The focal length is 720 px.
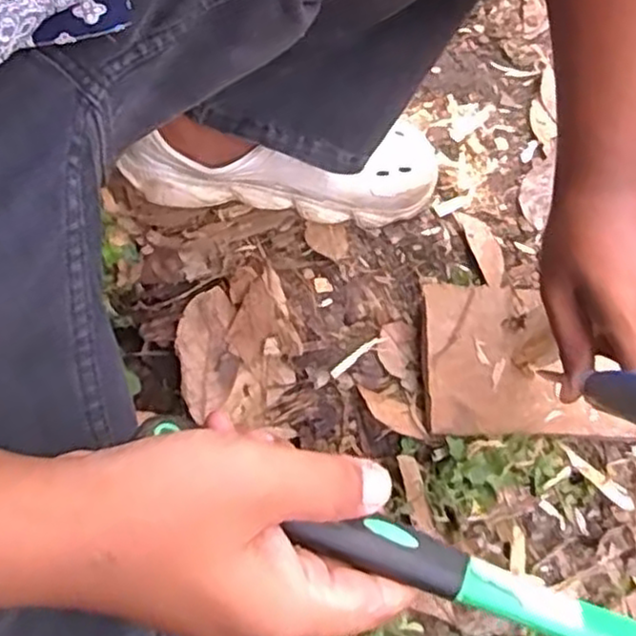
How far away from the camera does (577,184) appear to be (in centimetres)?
39.1

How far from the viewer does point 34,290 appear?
1.089 ft

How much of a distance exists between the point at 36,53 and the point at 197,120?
0.226 m

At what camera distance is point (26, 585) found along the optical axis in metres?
0.244

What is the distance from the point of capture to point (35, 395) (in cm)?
33.6

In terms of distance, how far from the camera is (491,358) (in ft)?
1.843

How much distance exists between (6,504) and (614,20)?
1.020ft

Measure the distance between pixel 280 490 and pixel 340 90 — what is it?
0.326 m

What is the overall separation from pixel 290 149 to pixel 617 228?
0.239m

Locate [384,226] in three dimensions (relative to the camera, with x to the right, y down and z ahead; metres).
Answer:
(0.060, -0.084, 0.633)

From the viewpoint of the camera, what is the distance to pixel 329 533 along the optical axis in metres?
0.298

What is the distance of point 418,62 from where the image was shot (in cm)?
48.3

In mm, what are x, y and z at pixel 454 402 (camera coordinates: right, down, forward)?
(102, 58, 546)

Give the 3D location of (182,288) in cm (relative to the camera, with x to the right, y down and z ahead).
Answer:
(-10.5, -2.7, 57.6)

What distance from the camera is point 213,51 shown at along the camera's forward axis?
1.217 feet

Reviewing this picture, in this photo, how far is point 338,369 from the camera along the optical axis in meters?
0.575

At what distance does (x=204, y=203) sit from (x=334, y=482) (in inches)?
15.43
